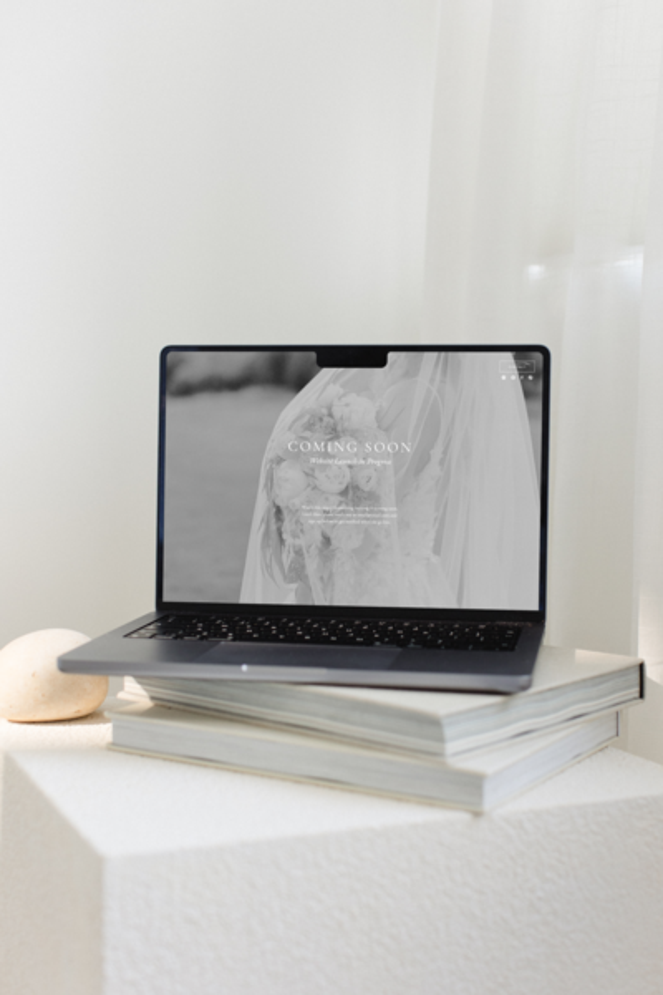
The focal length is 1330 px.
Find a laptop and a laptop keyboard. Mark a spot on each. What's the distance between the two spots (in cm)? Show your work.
Laptop: at (347, 518), depth ~ 104.4 cm
Laptop keyboard: at (333, 630), depth ~ 97.2 cm
Gap in the image plane ~ 8.2 cm
Depth gap = 104.4 - 97.2 = 7.2 cm
Distance = sqrt(gap in the image plane**2 + depth gap**2) = sqrt(8.2**2 + 7.2**2) = 10.9 cm
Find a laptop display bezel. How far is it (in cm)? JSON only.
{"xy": [352, 609], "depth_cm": 103.5}
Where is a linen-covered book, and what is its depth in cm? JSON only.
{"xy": [418, 712], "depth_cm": 80.8}
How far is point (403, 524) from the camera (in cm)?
104.0
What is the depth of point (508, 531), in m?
1.03
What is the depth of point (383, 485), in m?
1.04
